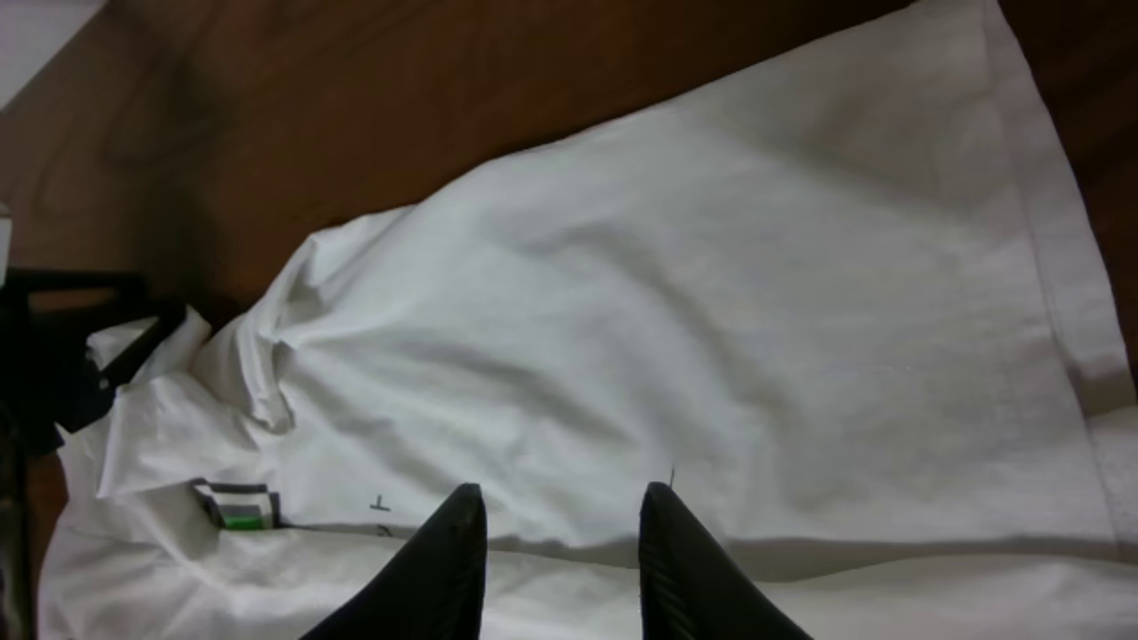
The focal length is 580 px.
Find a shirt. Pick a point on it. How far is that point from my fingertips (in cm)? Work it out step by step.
Where the fingertips would meet: at (562, 529), depth: about 9.5 cm
Shirt: at (712, 320), depth: about 22.0 cm
Forward = object depth - fingertip depth = 22.0 - 9.5 = 12.5 cm
Right of the fingertips: about 5.7 cm
Down from the fingertips: about -3.4 cm
Distance = sqrt(forward^2 + right^2 + down^2) = sqrt(12.5^2 + 5.7^2 + (-3.4)^2) = 14.2 cm
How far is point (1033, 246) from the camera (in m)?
0.176
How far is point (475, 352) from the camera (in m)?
0.267
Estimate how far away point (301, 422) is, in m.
0.320
